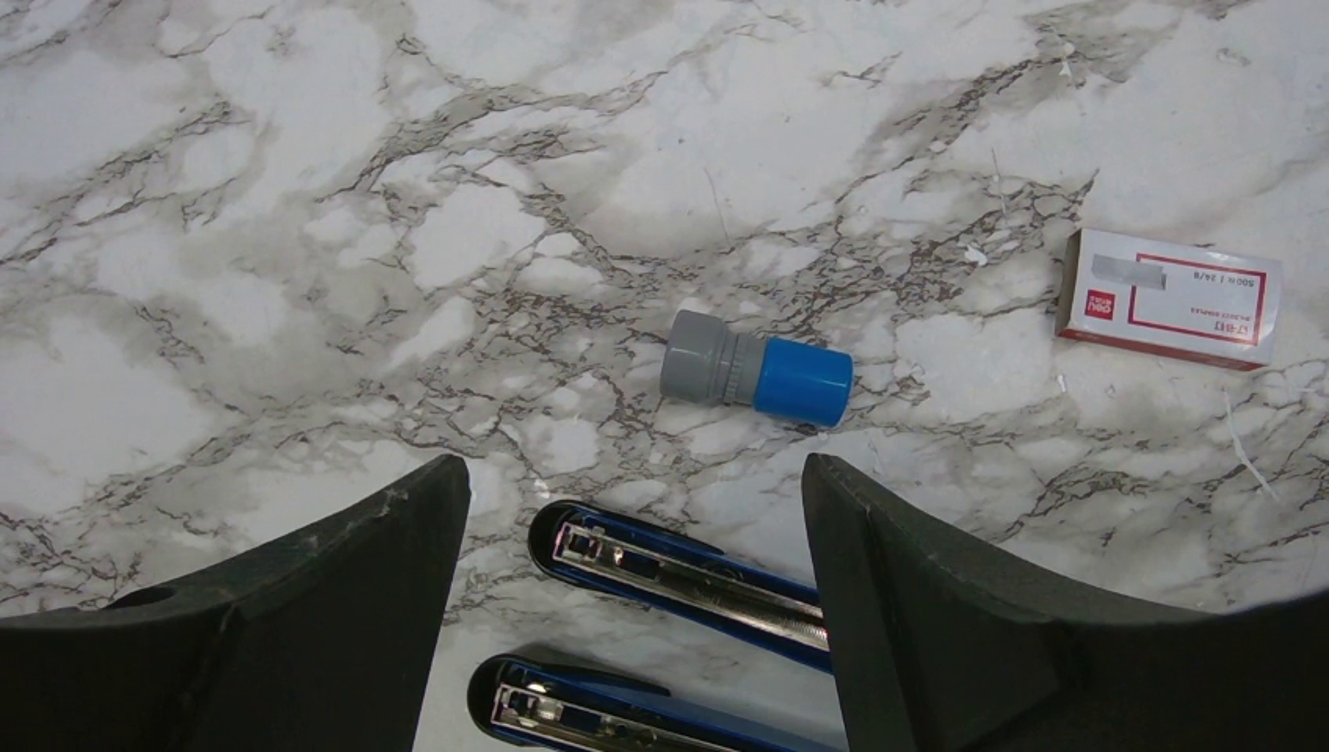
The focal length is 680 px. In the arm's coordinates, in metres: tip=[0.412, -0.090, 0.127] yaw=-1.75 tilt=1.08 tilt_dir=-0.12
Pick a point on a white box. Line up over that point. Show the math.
White box: pixel (1165, 298)
Where the gripper would land: (677, 493)
Gap right in the picture ≈ 0.177 m
Gap up in the picture ≈ 0.067 m
Picture right, in the arm's axes = (cos(yaw), sin(yaw)) = (cos(-1.75), sin(-1.75)) = (-0.178, -0.984)
Picture up, in the arm's axes = (-sin(yaw), cos(yaw)) = (0.984, -0.178)
Move = gap right · picture right + gap up · picture up = 0.177 · (-0.178, -0.984) + 0.067 · (0.984, -0.178) = (0.034, -0.186) m
Goal = tip + move = (0.412, -0.090) + (0.034, -0.186) = (0.446, -0.276) m
Distance to move = √(0.034² + (-0.186)²) = 0.189 m
Already lined up (within 0.02 m)? 0.189 ≥ 0.02, so no
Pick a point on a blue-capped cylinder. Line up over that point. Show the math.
Blue-capped cylinder: pixel (787, 376)
Where the gripper would land: (677, 493)
Gap right in the picture ≈ 0.041 m
Gap up in the picture ≈ 0.039 m
Picture right, in the arm's axes = (cos(yaw), sin(yaw)) = (cos(-1.75), sin(-1.75)) = (-0.178, -0.984)
Picture up, in the arm's axes = (-sin(yaw), cos(yaw)) = (0.984, -0.178)
Move = gap right · picture right + gap up · picture up = 0.041 · (-0.178, -0.984) + 0.039 · (0.984, -0.178) = (0.031, -0.047) m
Goal = tip + move = (0.412, -0.090) + (0.031, -0.047) = (0.443, -0.137) m
Distance to move = √(0.031² + (-0.047)²) = 0.056 m
Already lined up (within 0.02 m)? 0.056 ≥ 0.02, so no
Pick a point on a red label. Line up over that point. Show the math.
Red label: pixel (1100, 304)
Where the gripper would land: (677, 493)
Gap right in the picture ≈ 0.155 m
Gap up in the picture ≈ 0.066 m
Picture right, in the arm's axes = (cos(yaw), sin(yaw)) = (cos(-1.75), sin(-1.75)) = (-0.178, -0.984)
Picture up, in the arm's axes = (-sin(yaw), cos(yaw)) = (0.984, -0.178)
Move = gap right · picture right + gap up · picture up = 0.155 · (-0.178, -0.984) + 0.066 · (0.984, -0.178) = (0.037, -0.164) m
Goal = tip + move = (0.412, -0.090) + (0.037, -0.164) = (0.449, -0.254) m
Distance to move = √(0.037² + (-0.164)²) = 0.168 m
Already lined up (within 0.02 m)? 0.168 ≥ 0.02, so no
